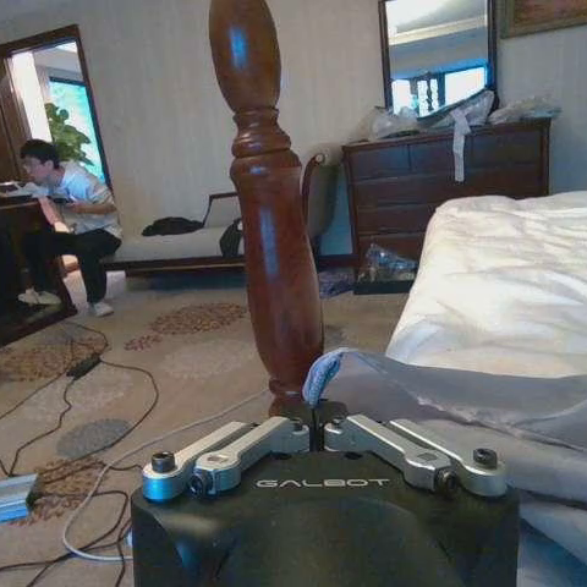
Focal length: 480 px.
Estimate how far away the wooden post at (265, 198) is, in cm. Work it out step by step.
Real size ~ 7.6 cm
Endpoints: (240, 202), (299, 193)
Apparent size = sqrt((299 - 240)**2 + (202 - 193)**2) = 60 px
Depth = focal length * real size / apparent size = 480 * 7.6 / 60 = 60.8 cm
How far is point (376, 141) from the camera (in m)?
2.96
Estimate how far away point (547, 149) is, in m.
2.68
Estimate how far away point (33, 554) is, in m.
1.15
